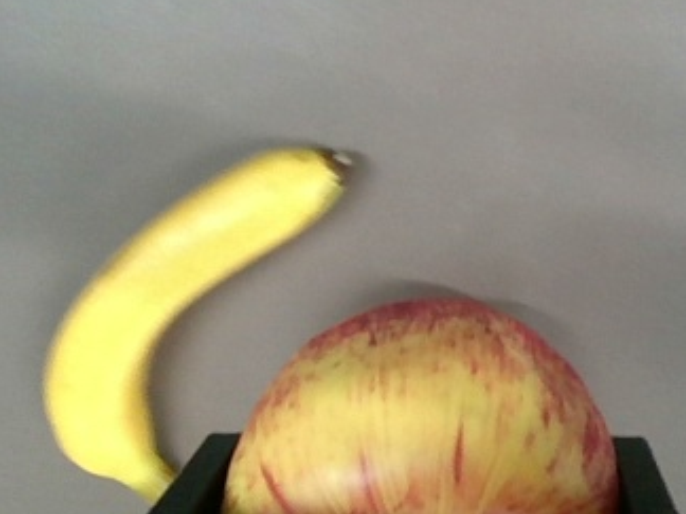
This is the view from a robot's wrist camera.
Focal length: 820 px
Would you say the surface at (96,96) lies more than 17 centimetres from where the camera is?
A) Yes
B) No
A) Yes
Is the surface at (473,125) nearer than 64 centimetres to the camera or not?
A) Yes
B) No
A) Yes
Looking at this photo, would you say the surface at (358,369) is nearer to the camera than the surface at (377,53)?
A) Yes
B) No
A) Yes
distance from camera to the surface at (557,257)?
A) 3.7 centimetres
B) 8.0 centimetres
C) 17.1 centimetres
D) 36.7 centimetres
D) 36.7 centimetres
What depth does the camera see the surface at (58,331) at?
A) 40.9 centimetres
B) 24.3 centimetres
A) 40.9 centimetres
